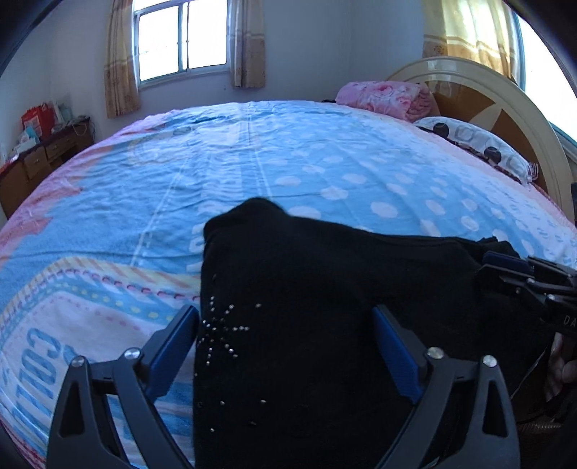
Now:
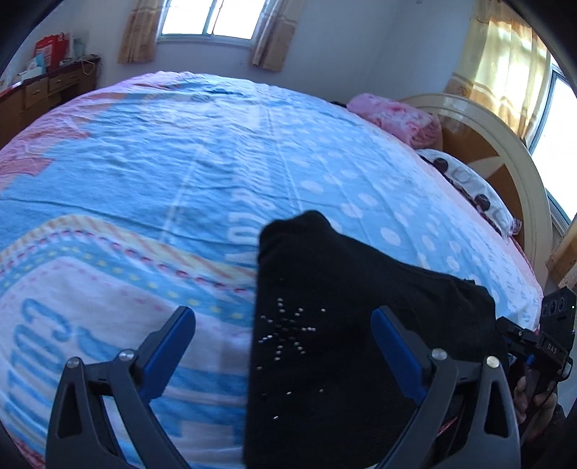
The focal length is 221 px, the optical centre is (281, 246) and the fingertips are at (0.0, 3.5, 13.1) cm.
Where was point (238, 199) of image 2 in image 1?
[202, 211]
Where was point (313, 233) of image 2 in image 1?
[249, 222]
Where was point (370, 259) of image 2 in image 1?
[330, 238]
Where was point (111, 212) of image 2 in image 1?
[94, 249]
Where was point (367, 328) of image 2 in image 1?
[320, 319]
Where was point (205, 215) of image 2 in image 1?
[171, 234]
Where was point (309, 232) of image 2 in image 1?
[245, 223]
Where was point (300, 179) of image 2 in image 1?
[275, 178]
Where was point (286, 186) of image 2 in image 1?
[258, 187]
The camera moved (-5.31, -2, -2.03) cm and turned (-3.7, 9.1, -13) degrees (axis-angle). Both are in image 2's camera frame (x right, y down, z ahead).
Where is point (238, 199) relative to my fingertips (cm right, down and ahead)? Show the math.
Match in image 1: (202, 211)
Lens distortion: small
With the camera's turn undone = (202, 211) rotated by (3.7, -9.1, 13) degrees = (171, 171)
Disparity in x = 171 − 238 = -67 px
Pixels from centre = 171 − 281 = -110 px
Depth = (focal length × move right − pixels from centre × move ahead) / disparity = (221 × (-5.31) − (-110) × (-2.03)) / (-67) = (-1173.51 − 223.3) / (-67) = -1396.81 / (-67) = 20.8 cm
Right of the camera ≈ -4.2 cm
Down from the camera ≈ -4.5 cm
Offset = (right, down, depth) − fingertips = (-4.2, -4.5, 20.8) − (0.0, 3.5, 13.1) = (-4.2, -8.0, 7.7) cm
If I closed now, would that point be between the fingertips? no
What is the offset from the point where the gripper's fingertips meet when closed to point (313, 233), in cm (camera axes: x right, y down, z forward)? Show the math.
Match in image 1: (249, 222)
Lens distortion: small
With the camera's turn undone = (249, 222) rotated by (3.7, -9.1, 13) degrees = (220, 195)
Disparity in x = 220 − 313 = -93 px
Pixels from centre = 220 − 281 = -61 px
Depth = (focal length × move right − pixels from centre × move ahead) / disparity = (221 × (-5.31) − (-61) × (-2.03)) / (-93) = (-1173.51 − 123.83) / (-93) = -1297.34 / (-93) = 13.9 cm
Right of the camera = (x − centre x) × depth / focal length = (313 − 281) × 13.9 / 221 = 2.0 cm
Down from the camera = (y − centre y) × depth / focal length = (233 − 246) × 13.9 / 221 = -0.8 cm
Offset = (right, down, depth) − fingertips = (2.0, -0.8, 13.9) − (0.0, 3.5, 13.1) = (2.0, -4.3, 0.8) cm
If I closed now, would that point be between the fingertips? no
